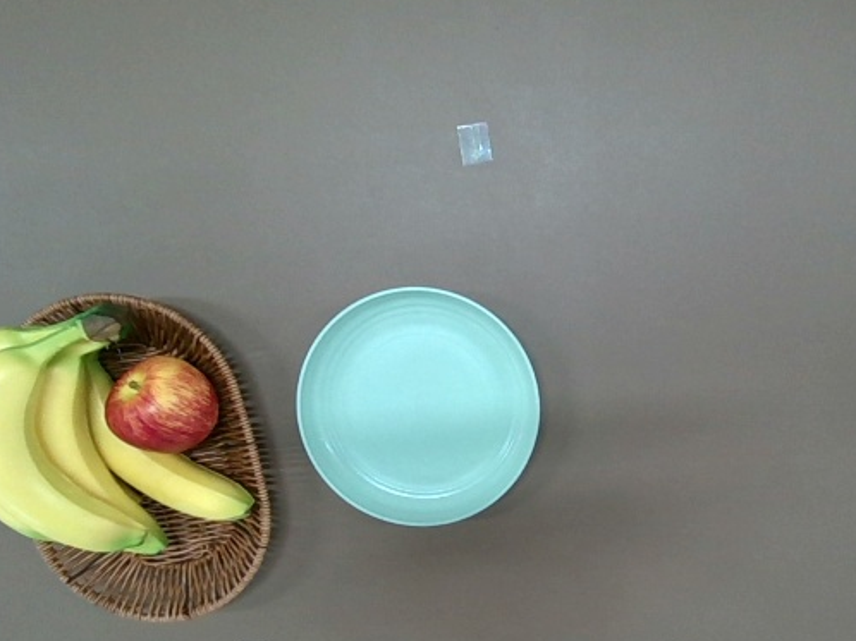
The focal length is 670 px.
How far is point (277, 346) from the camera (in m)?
0.557
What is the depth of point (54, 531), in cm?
47.6
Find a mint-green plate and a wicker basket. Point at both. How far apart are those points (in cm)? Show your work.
Mint-green plate: at (416, 387), depth ~ 55.9 cm
Wicker basket: at (210, 559), depth ~ 58.4 cm
Offset in the image plane ~ 23.9 cm
Depth offset = 58.4 - 55.9 = 2.5 cm
Total distance = sqrt(offset in the image plane**2 + depth offset**2) = sqrt(23.9**2 + 2.5**2) = 24.0 cm
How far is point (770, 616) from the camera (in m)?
0.601
